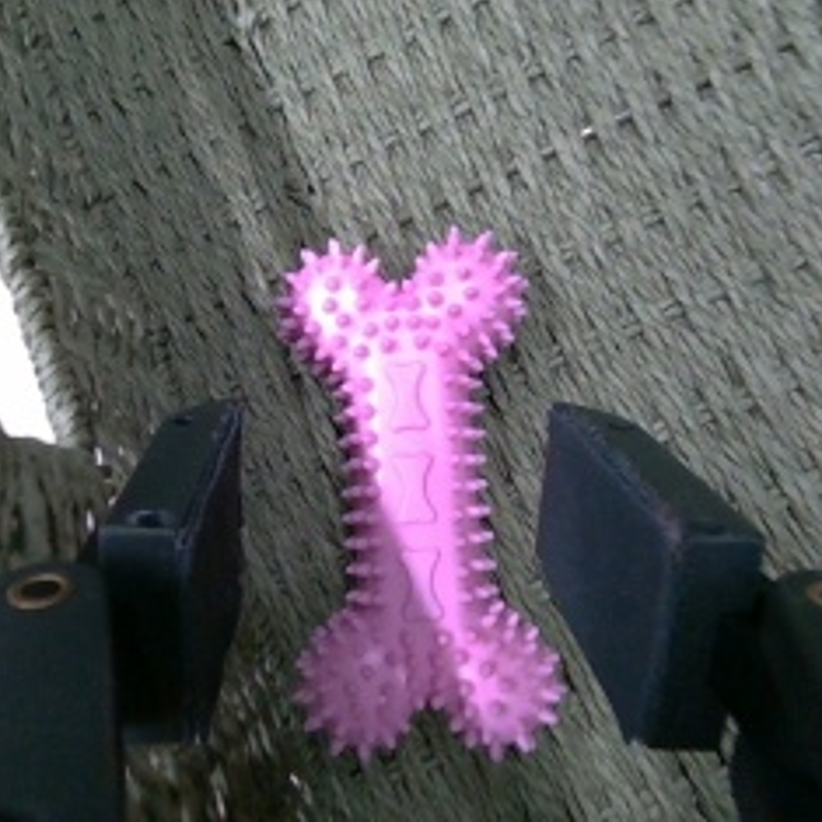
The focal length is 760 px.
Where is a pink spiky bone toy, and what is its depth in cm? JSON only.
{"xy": [411, 491], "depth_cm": 16.8}
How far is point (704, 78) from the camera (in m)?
0.19
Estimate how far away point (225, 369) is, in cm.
20.8
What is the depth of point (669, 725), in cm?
7.5
